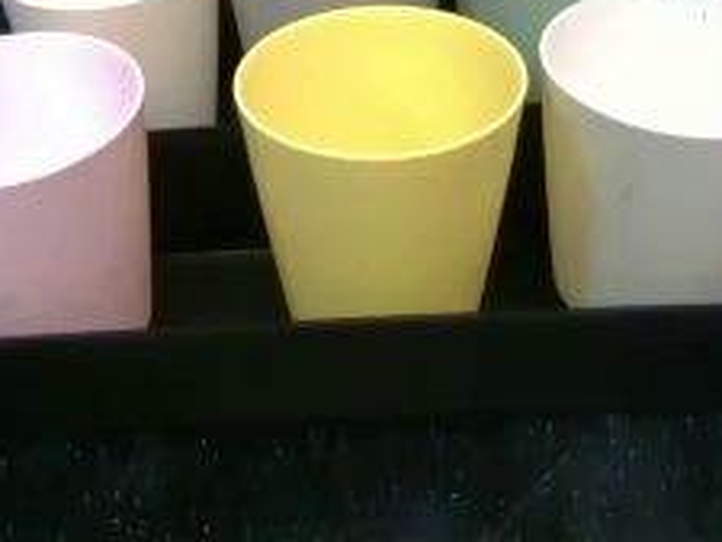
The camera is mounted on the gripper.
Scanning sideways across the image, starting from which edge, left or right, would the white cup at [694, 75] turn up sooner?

Right

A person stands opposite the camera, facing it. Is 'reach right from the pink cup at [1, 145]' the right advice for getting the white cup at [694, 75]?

No

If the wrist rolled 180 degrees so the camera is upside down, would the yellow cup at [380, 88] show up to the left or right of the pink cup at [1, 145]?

Left

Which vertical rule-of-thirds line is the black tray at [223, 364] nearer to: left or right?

Left

